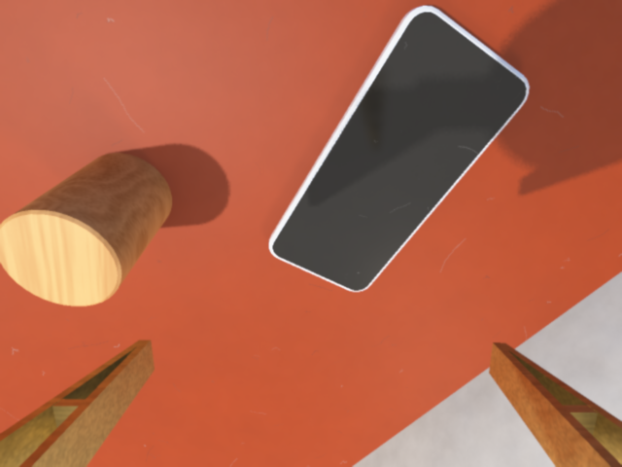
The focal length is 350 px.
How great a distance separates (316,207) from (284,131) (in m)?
0.04

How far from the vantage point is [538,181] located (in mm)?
201

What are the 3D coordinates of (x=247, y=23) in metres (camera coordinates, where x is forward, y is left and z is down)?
(0.159, 0.029, -0.094)

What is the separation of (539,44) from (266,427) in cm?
34.5

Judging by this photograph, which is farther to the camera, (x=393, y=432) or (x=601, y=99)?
(x=393, y=432)

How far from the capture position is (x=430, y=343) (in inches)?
10.61

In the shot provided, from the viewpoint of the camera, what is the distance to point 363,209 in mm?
199

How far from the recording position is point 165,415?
31.3 centimetres

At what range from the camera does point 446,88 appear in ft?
0.55

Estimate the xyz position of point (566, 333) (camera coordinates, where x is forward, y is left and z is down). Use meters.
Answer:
(0.458, -0.332, 0.129)

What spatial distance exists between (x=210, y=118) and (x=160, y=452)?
0.33 m

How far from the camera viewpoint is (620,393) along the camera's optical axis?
381 mm

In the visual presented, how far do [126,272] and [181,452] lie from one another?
27.8 centimetres

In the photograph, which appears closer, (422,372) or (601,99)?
(601,99)

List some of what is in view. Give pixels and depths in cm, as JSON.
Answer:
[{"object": "phone", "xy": [398, 150], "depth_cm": 18.2}, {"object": "cylinder", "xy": [86, 231], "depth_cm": 13.5}]

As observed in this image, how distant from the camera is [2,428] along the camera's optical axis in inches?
12.59

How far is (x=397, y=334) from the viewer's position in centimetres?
26.4

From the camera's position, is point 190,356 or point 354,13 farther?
point 190,356
